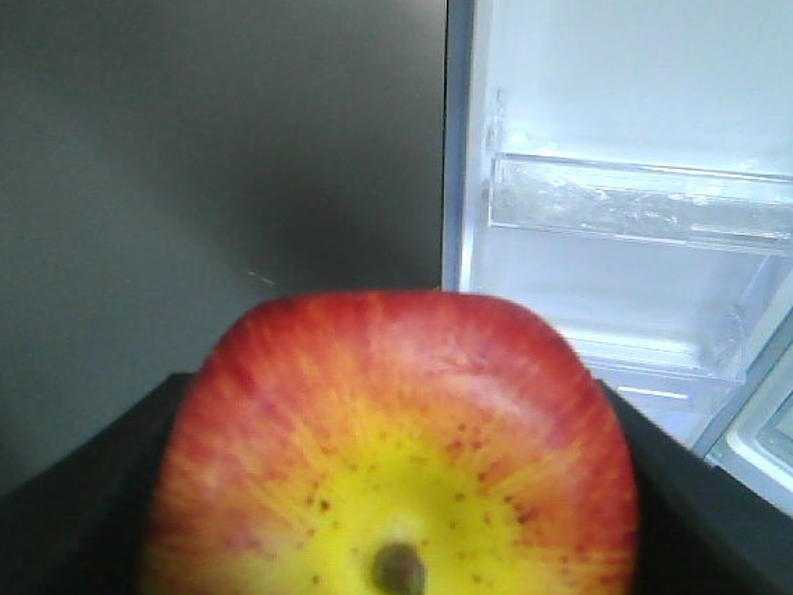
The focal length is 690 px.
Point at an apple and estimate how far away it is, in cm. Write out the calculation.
Location: (377, 450)
Edges: (165, 450), (627, 450)
Size in pixels = 627 − 165 = 462 px
Physical size ≈ 6.0 cm
Distance from the camera = focal length × physical size ÷ size in pixels = 690 × 6.0 ÷ 462 = 9.0 cm
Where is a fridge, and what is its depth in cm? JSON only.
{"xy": [640, 136], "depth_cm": 56.5}
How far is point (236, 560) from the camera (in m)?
0.082
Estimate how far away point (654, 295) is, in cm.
72.0
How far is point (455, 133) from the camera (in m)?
0.596
